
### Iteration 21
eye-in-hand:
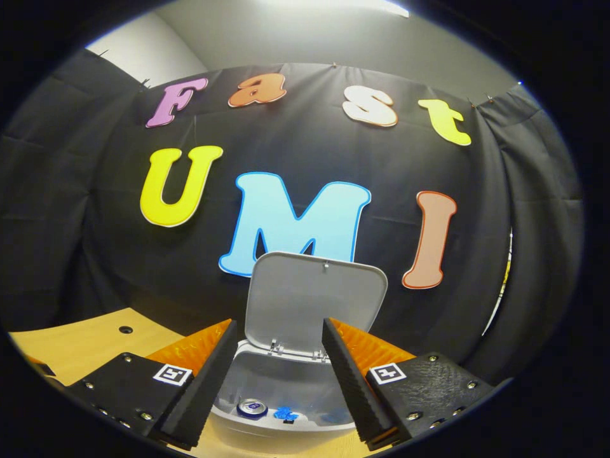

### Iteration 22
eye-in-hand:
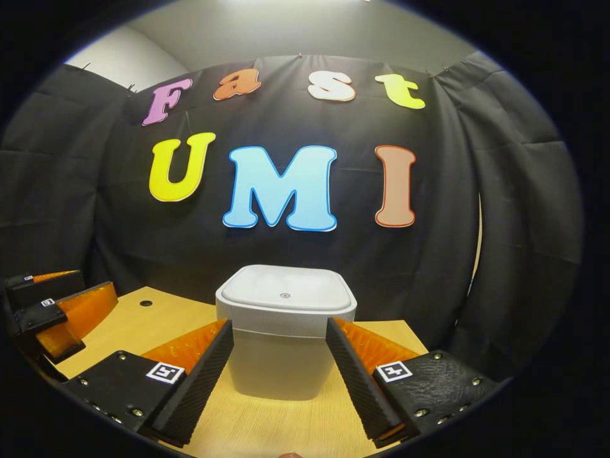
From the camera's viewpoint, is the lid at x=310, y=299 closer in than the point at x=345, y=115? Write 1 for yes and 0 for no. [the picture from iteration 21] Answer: 1
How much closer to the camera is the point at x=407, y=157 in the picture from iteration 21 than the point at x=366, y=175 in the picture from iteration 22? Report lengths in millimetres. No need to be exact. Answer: 101mm.
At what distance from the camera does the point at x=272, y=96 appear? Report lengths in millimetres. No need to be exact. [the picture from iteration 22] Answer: Around 607mm.
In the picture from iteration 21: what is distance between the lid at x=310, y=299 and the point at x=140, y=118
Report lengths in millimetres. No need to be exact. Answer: Around 1046mm.
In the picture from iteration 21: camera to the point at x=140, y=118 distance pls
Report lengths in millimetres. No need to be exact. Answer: Around 551mm.
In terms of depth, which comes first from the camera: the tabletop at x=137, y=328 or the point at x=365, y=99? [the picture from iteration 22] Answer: The tabletop at x=137, y=328.
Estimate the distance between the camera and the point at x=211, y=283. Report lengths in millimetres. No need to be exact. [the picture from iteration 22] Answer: Around 650mm.
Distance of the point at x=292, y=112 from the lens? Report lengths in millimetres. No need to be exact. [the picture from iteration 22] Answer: Around 600mm.
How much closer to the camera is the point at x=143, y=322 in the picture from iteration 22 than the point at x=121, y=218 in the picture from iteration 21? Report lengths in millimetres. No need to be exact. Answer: 88mm.
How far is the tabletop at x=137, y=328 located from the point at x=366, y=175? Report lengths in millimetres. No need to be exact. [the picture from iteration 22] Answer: Around 892mm.
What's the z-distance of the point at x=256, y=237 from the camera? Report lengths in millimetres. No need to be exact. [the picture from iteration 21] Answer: Around 471mm.
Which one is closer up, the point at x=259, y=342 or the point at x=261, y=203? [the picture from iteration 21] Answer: The point at x=259, y=342.
